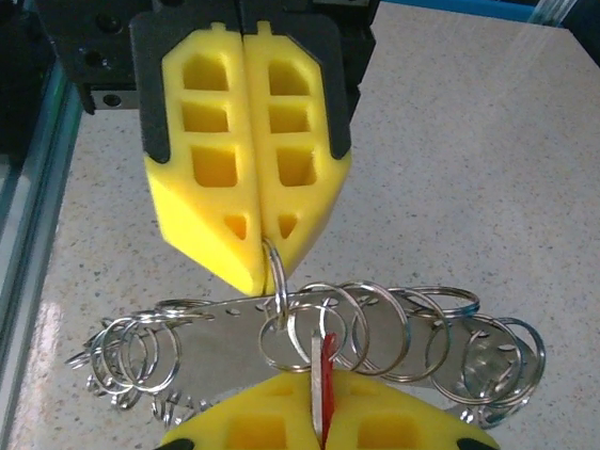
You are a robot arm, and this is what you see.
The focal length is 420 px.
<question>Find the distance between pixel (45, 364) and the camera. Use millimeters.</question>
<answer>262 millimetres</answer>
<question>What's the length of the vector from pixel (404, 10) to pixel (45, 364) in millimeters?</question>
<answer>627 millimetres</answer>
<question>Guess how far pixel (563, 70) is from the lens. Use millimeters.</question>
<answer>608 millimetres</answer>
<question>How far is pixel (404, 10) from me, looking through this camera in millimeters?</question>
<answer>621 millimetres</answer>
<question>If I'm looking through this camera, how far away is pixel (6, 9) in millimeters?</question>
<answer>329 millimetres</answer>
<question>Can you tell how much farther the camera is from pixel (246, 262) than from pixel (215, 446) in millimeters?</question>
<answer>34 millimetres</answer>
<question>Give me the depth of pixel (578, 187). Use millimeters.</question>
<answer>457 millimetres</answer>
